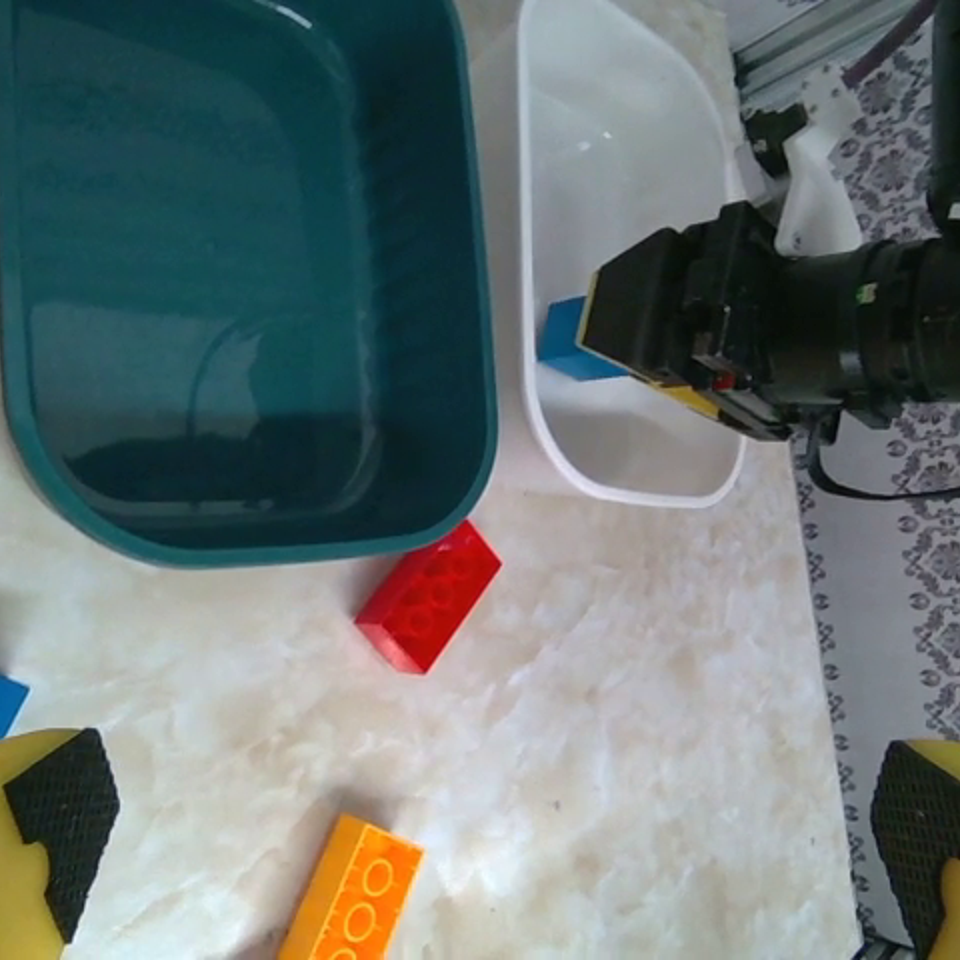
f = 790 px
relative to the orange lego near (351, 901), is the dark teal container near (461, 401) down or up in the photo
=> up
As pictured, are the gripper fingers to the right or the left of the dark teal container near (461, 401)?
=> right
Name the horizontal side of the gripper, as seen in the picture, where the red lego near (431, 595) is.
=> left
